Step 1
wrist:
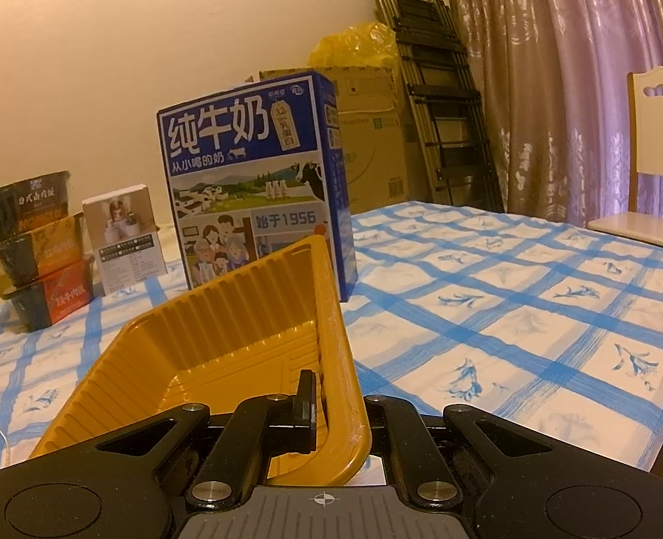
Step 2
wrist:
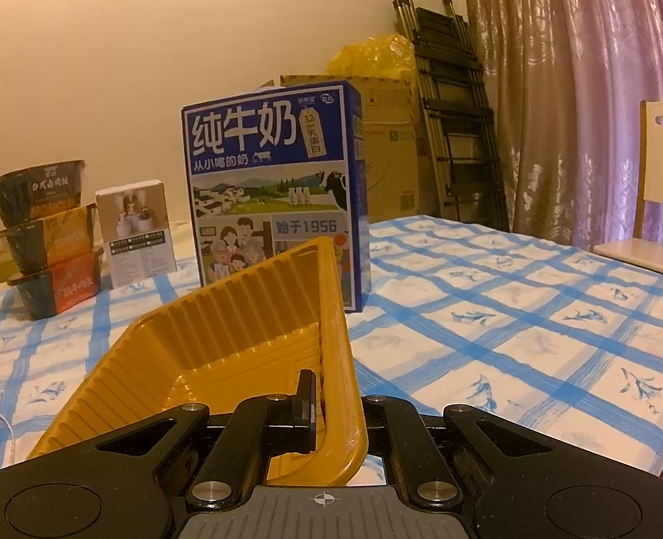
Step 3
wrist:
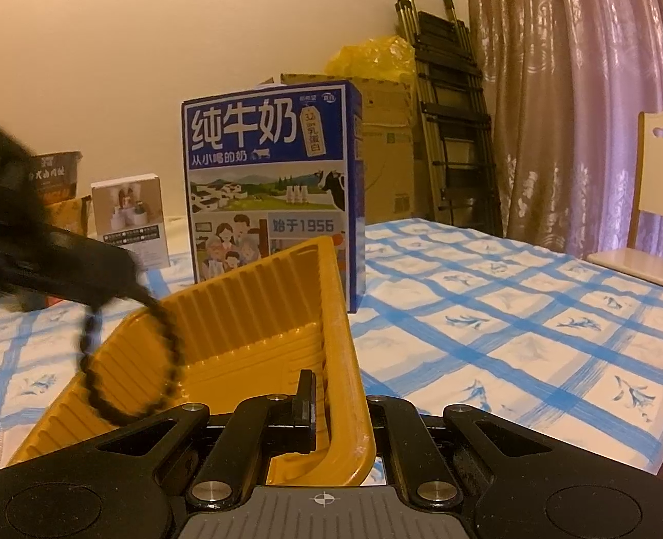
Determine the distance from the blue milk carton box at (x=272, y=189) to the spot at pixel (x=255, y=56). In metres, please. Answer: 1.055 meters
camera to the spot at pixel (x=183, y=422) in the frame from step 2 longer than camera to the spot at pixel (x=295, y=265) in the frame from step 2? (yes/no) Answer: no
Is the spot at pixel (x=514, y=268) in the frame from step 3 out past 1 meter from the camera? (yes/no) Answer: no
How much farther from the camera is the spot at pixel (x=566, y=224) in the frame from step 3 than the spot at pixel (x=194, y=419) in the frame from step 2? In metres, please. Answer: 1.375 meters
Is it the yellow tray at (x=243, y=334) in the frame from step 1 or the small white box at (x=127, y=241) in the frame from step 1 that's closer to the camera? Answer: the yellow tray
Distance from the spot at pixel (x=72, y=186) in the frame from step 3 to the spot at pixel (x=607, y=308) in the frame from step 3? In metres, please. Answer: 0.881 meters
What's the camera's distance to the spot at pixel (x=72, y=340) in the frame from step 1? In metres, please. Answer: 0.449 meters
